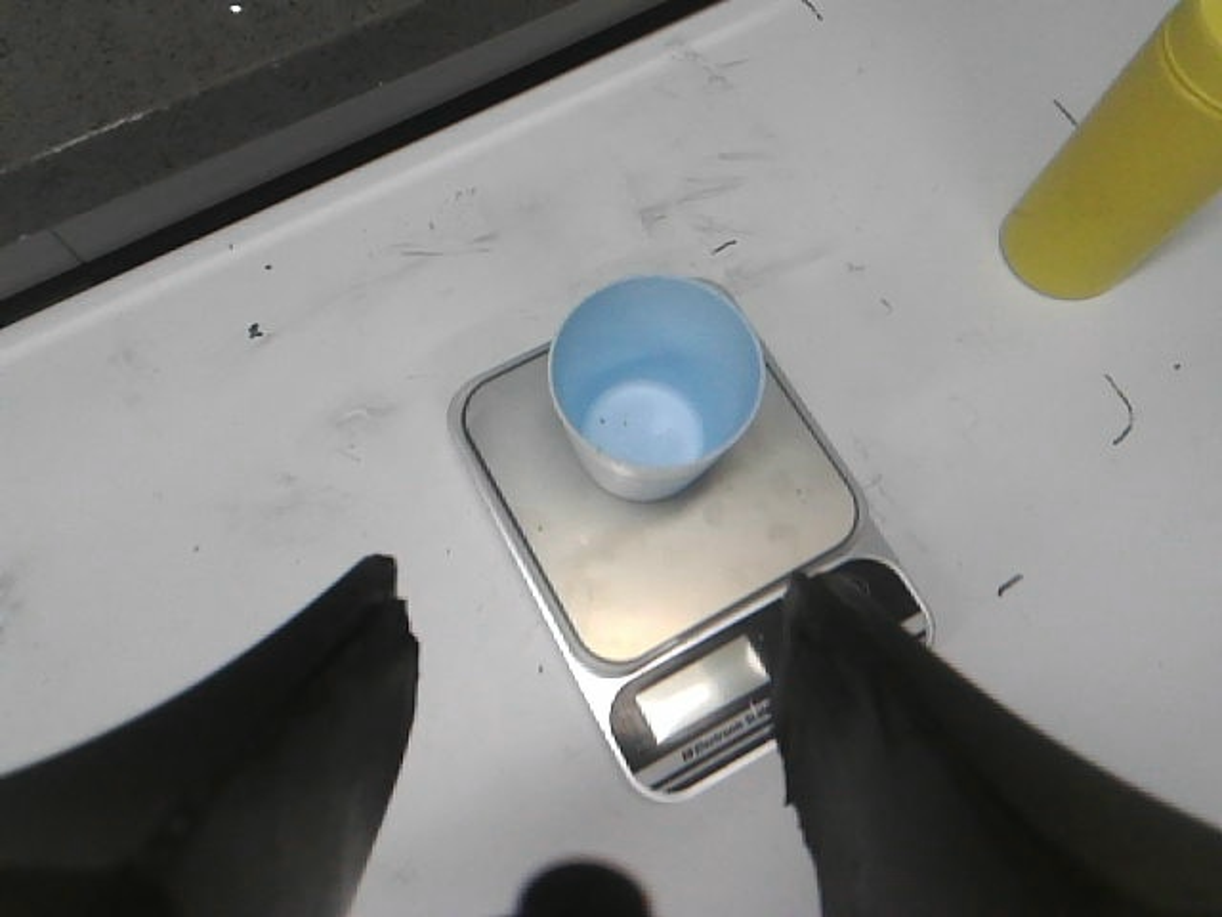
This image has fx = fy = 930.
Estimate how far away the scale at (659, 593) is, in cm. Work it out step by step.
Physical size: about 13.9 cm
Opposite edges: (543, 609), (828, 448)
Apparent size = sqrt((828 - 543)^2 + (609 - 448)^2) = 327 px
Depth = focal length * physical size / apparent size = 930 * 13.9 / 327 = 39.5 cm
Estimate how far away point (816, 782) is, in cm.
10.7
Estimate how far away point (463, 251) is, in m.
0.478
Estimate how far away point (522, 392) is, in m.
0.409
